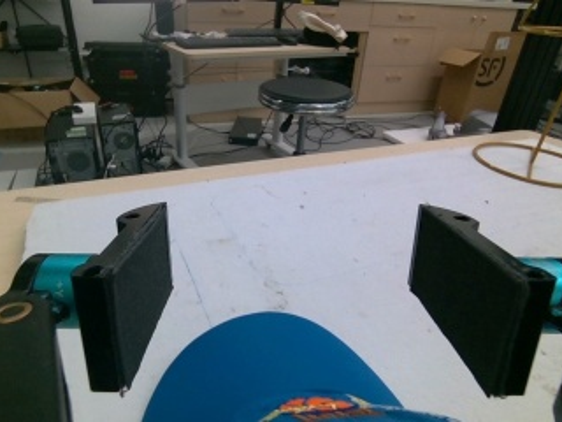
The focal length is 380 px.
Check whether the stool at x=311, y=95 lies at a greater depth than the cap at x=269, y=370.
yes
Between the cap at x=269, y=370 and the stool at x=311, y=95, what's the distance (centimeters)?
about 110.3 cm
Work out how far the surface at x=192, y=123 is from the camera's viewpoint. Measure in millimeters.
about 2592 mm
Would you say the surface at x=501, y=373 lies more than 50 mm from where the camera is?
yes
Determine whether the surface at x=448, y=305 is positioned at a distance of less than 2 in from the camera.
no
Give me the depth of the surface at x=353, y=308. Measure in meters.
about 0.297 m
